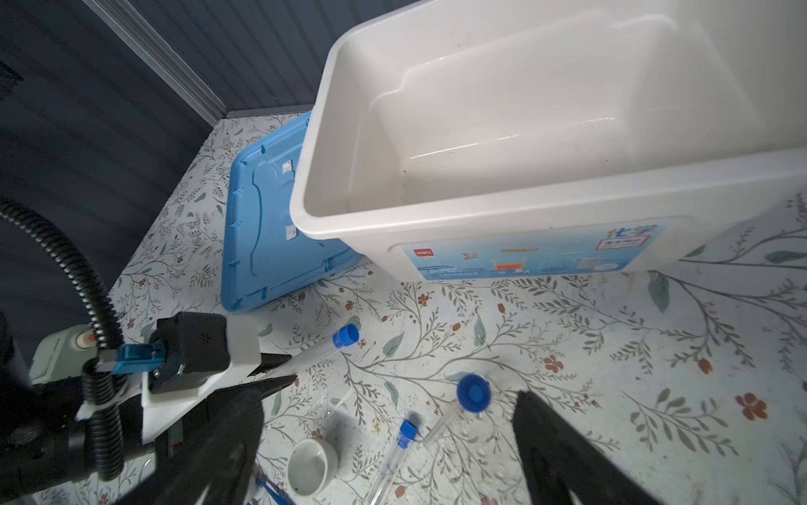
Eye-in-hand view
Query: So is the white plastic storage bin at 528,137 closer to the fingertips, or the test tube at 399,451?
Options: the white plastic storage bin | the test tube
Result: the test tube
